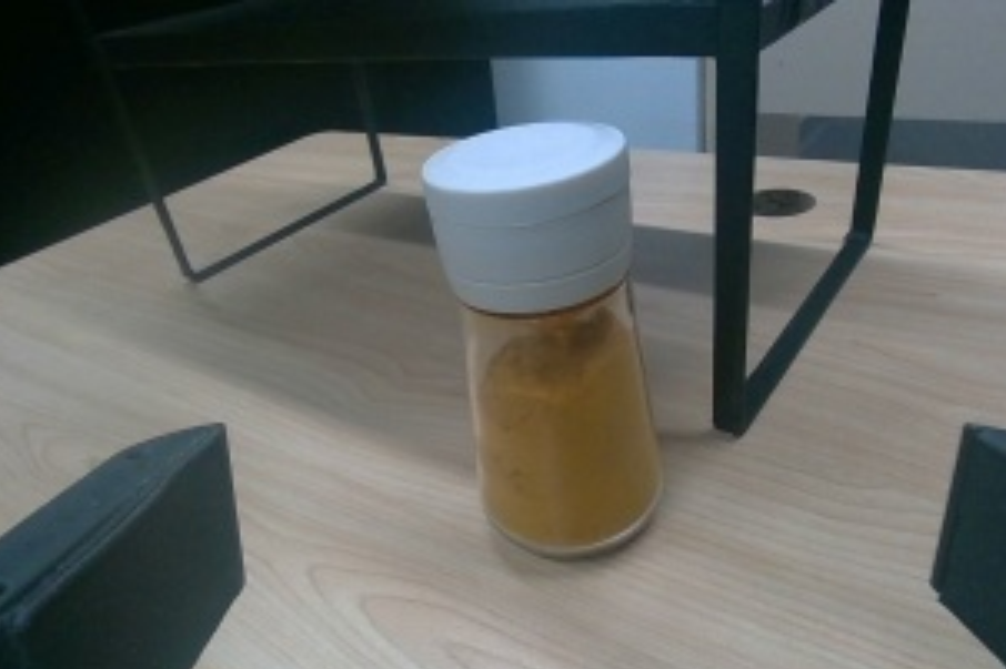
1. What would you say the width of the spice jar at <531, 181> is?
0.056 m
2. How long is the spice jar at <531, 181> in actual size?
0.152 m
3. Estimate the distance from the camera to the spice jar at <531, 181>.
0.199 m
